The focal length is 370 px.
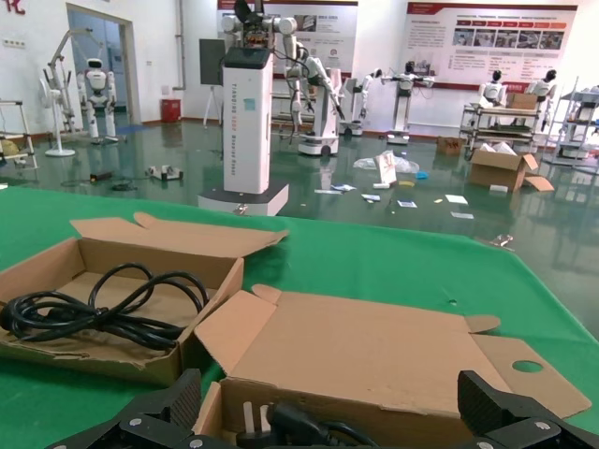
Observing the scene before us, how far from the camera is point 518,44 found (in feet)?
19.442

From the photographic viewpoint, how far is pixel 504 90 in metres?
5.674

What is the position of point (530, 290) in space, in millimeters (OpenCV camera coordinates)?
(355, 99, 565)

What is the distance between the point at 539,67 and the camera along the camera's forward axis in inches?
234.01

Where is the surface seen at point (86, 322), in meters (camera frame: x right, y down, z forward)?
(-0.222, 0.099, 0.376)

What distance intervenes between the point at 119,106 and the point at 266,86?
5.473 meters

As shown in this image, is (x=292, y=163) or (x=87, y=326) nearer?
(x=87, y=326)

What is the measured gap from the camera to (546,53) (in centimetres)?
587.2

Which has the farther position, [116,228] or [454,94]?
[454,94]

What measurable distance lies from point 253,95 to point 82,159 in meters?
3.397

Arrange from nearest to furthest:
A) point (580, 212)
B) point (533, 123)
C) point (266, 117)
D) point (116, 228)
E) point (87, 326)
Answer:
point (87, 326), point (116, 228), point (266, 117), point (580, 212), point (533, 123)

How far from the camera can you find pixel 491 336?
0.434 metres

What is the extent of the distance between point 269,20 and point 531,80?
550.1cm

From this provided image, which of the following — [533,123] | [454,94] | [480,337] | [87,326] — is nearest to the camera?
[87,326]

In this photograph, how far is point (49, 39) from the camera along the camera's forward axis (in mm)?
4972

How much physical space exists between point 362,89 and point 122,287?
257.87 inches

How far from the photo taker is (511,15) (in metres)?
5.836

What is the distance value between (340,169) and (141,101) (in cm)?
409.2

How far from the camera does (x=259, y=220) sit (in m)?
0.765

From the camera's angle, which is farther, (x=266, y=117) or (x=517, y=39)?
(x=517, y=39)

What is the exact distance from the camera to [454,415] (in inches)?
10.42

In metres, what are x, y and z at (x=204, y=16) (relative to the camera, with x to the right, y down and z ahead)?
(-1.787, -3.879, 6.694)

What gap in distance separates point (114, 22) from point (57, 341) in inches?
285.74
